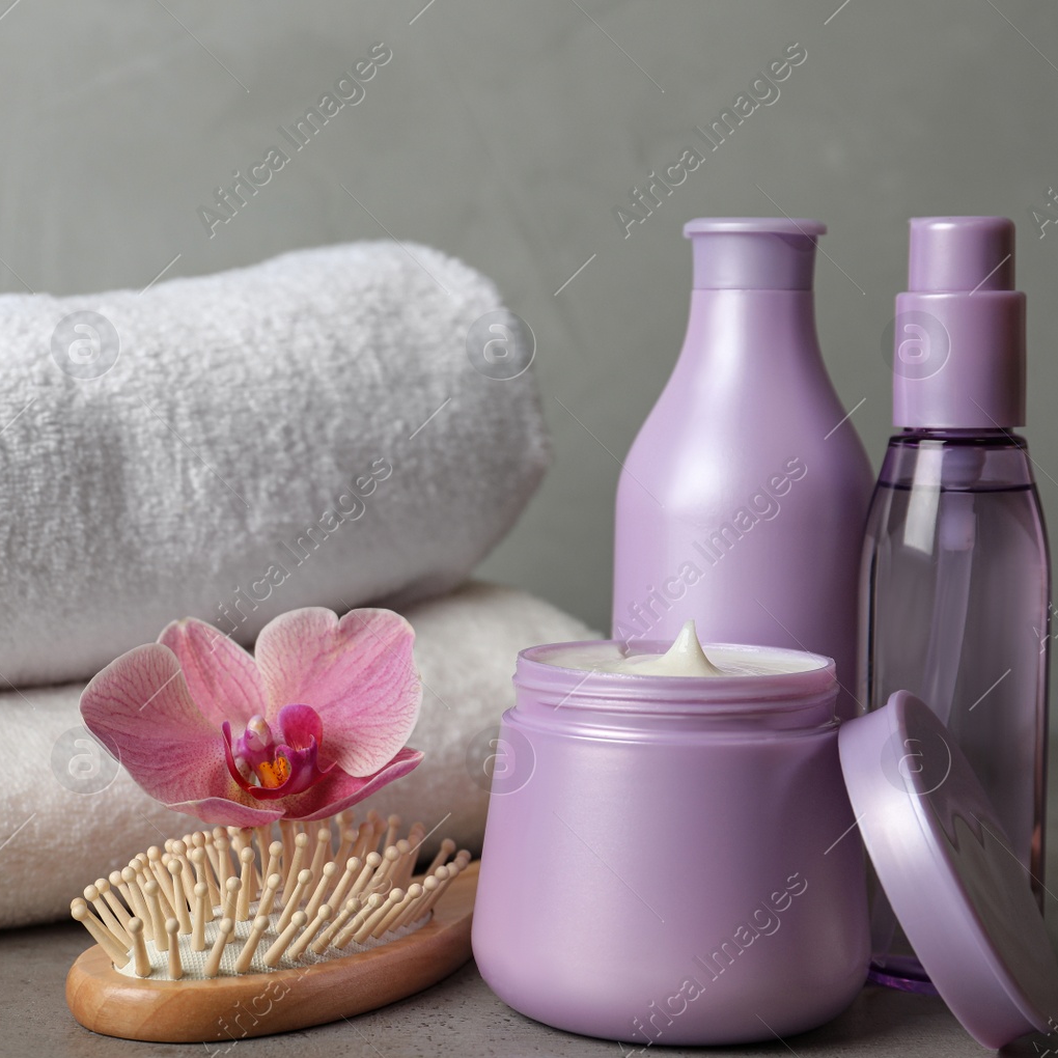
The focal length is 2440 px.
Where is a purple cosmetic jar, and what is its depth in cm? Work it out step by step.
Pixel: (672, 852)
Edges: (596, 642), (742, 1040)
Size in the image = √((742 − 596)² + (1040 − 642)²) = 424 px
Actual size ≈ 9.7 cm
Distance = focal length × actual size / size in the image = 2440 × 9.7 / 424 = 55.8 cm
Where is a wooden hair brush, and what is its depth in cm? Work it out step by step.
Pixel: (269, 928)
Edges: (70, 971), (475, 888)
Size in the image = √((475 − 70)² + (971 − 888)²) = 413 px
Actual size ≈ 9.9 cm
Distance = focal length × actual size / size in the image = 2440 × 9.9 / 413 = 58.5 cm
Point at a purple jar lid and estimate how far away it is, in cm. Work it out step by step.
Pixel: (951, 871)
Edges: (874, 713), (1024, 1031)
Size in the image = √((1024 − 874)² + (1031 − 713)²) = 352 px
Actual size ≈ 7.9 cm
Distance = focal length × actual size / size in the image = 2440 × 7.9 / 352 = 54.8 cm
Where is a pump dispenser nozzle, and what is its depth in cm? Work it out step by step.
Pixel: (959, 327)
Edges: (956, 428), (963, 216)
Size in the image = √((963 − 956)² + (428 − 216)²) = 212 px
Actual size ≈ 5.2 cm
Distance = focal length × actual size / size in the image = 2440 × 5.2 / 212 = 59.8 cm
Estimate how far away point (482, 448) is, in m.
0.74
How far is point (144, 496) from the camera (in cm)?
67.4
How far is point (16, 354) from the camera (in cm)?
66.8
